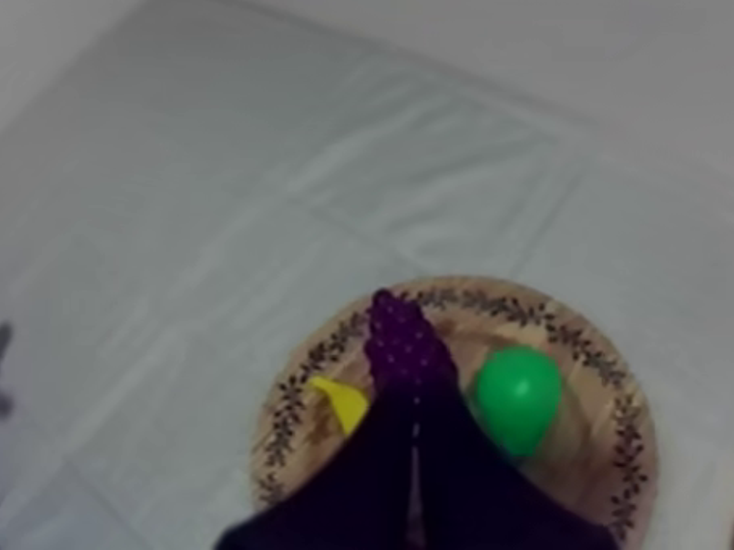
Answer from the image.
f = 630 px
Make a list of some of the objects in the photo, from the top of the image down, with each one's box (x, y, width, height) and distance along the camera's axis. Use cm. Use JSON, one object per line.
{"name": "round patterned plate", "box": [250, 277, 408, 273], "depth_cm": 43.3}
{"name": "green toy fruit", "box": [474, 345, 89, 113], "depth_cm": 41.1}
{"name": "yellow toy banana", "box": [310, 376, 59, 59], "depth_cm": 45.3}

